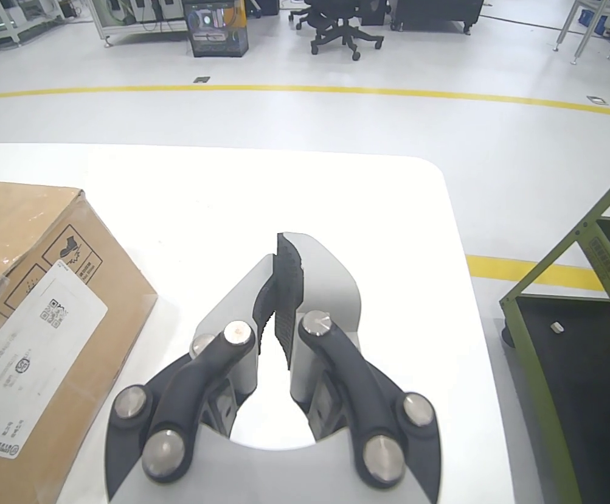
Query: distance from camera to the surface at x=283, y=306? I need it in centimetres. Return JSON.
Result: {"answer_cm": 11.3}
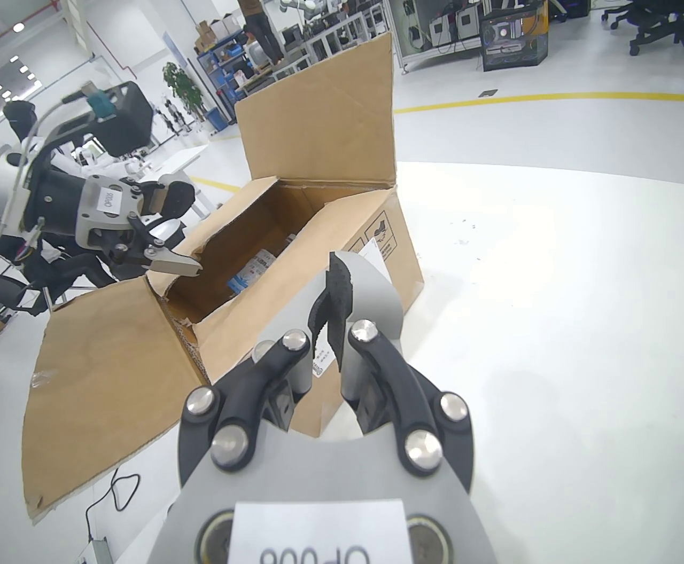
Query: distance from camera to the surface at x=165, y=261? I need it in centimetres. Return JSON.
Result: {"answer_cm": 25.4}
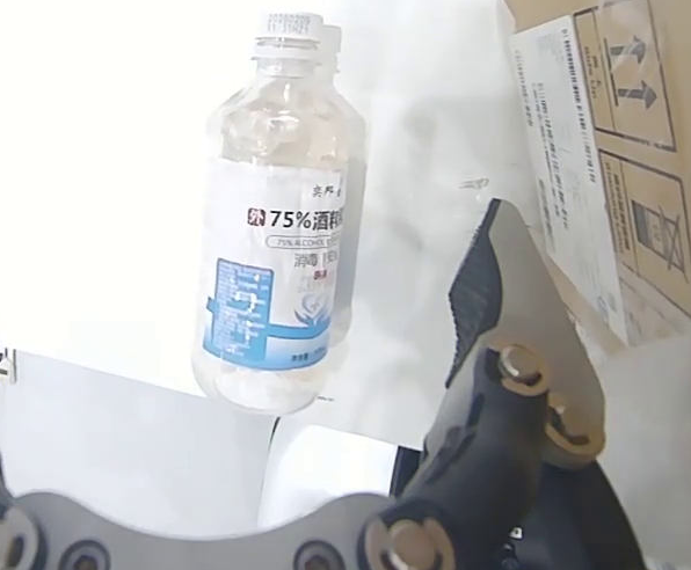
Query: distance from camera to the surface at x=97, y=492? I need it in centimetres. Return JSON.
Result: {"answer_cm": 112.7}
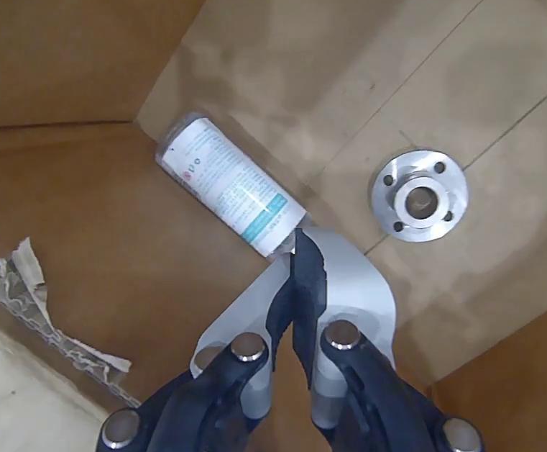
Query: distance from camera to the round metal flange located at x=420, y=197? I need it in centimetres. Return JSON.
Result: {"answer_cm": 21.2}
